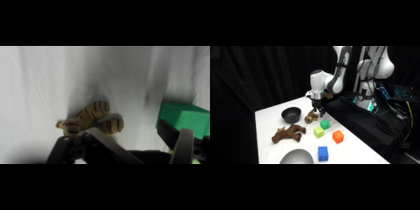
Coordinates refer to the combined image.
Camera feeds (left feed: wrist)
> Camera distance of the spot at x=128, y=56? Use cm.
18.7 centimeters
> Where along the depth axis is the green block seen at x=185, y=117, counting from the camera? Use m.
0.163 meters
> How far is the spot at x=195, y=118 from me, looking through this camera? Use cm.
16.4 centimeters
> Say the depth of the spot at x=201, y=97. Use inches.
8.0 inches
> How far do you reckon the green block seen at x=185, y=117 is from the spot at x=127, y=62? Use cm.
12.2 centimeters
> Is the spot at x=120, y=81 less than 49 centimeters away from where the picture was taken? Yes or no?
yes
